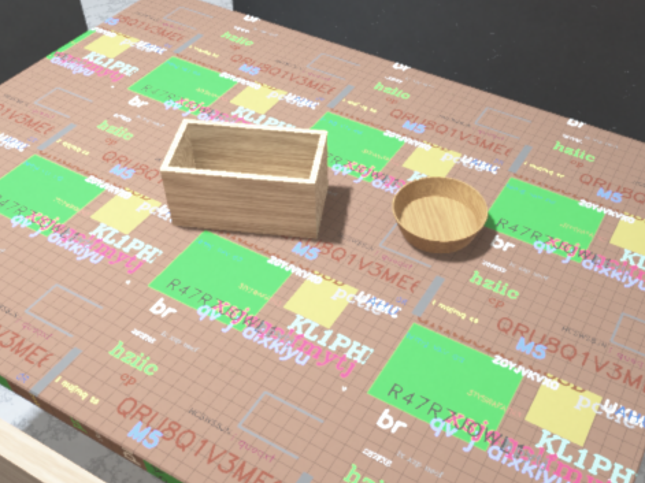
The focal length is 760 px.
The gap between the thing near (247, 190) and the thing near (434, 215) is 3.4 inches.
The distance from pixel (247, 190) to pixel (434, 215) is 9.2 inches.
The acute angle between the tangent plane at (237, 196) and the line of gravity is 0 deg.
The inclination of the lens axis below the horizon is 45 deg.
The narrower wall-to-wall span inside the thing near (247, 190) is 3.4 inches.
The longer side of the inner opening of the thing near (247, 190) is 6.5 inches.
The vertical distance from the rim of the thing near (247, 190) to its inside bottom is 3.2 inches.
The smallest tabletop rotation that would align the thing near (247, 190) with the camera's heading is 80 deg.
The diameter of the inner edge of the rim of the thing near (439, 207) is 4.4 inches.
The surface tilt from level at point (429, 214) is 0 deg.
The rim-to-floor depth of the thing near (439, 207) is 1.0 inches.
